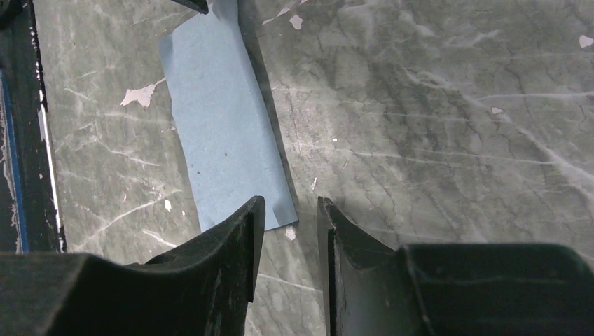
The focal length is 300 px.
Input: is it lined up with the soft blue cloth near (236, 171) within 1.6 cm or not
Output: No
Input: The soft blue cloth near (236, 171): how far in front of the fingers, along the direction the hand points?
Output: About 3.0 cm
